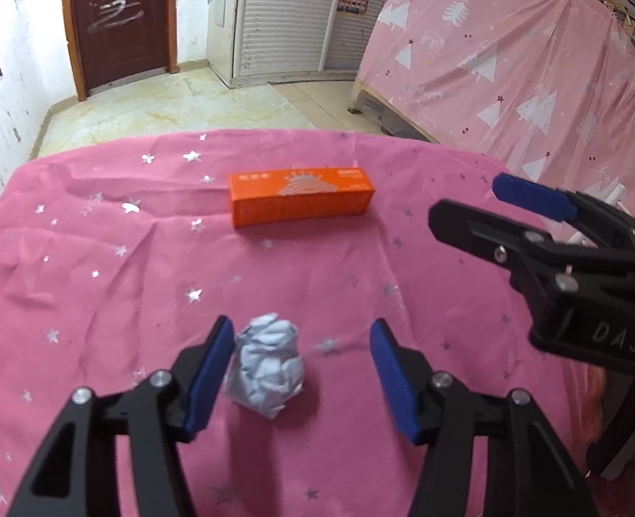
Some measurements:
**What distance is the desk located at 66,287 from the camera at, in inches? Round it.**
5 in.

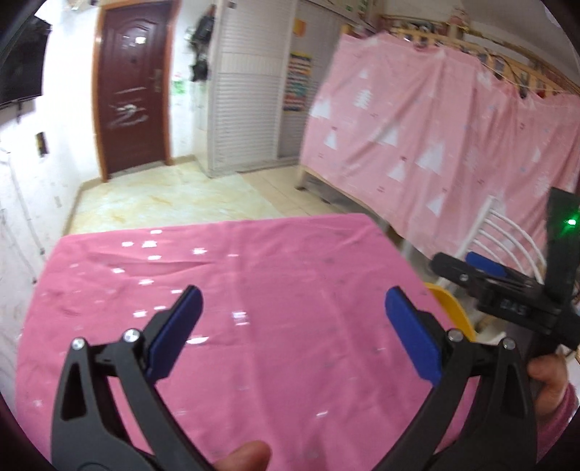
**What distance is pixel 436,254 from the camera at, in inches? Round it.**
6 in.

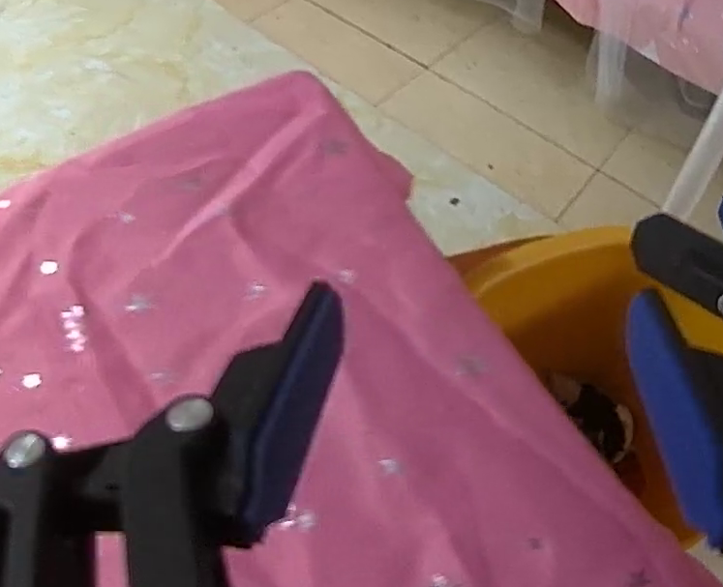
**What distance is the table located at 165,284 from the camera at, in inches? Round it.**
10 in.

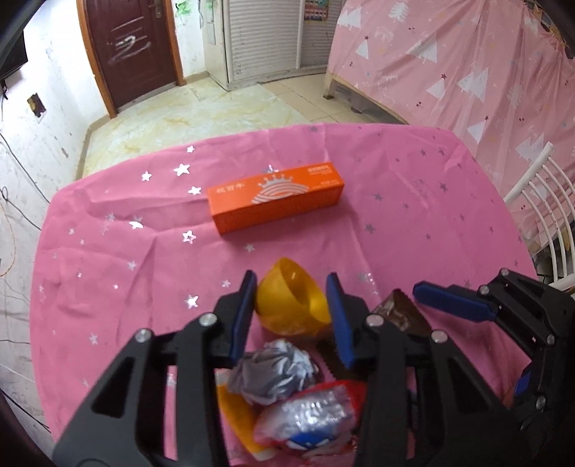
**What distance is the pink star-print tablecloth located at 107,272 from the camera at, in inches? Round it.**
5 in.

